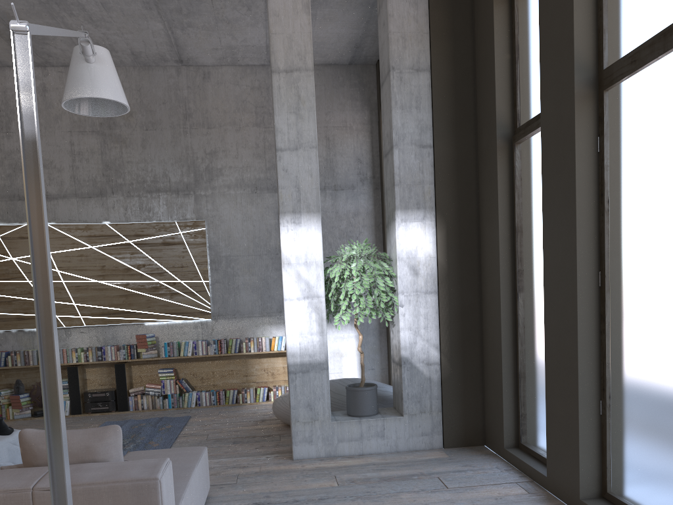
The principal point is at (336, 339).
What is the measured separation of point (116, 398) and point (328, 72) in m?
5.93

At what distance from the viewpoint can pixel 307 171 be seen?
5.59 metres

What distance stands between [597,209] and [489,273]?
1664 millimetres

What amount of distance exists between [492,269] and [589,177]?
1.65 meters

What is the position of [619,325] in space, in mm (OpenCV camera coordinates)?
(1905, -91, 3881)

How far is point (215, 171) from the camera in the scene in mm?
8778

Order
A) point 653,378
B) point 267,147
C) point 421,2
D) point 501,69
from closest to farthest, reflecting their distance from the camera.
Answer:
point 653,378, point 501,69, point 421,2, point 267,147

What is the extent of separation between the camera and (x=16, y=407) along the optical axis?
8440 mm

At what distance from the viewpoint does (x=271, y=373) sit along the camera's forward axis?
9.11m

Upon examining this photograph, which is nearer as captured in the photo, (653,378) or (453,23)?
(653,378)

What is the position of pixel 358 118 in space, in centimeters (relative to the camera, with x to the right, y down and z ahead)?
(34, -343, 894)

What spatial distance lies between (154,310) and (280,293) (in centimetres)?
192

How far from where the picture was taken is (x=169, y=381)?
8681 millimetres

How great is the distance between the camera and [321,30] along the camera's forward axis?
7.66 meters

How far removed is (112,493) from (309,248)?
131 inches

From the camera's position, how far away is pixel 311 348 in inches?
226

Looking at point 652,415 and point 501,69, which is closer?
point 652,415

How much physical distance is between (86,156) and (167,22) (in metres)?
2.42

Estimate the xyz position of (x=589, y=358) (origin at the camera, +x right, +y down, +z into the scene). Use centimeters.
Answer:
(178, 14, 406)

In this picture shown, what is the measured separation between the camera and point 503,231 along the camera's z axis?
5325 millimetres

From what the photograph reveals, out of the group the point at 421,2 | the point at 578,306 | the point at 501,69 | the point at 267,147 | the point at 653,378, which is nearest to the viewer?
the point at 653,378

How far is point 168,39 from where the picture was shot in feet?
25.2
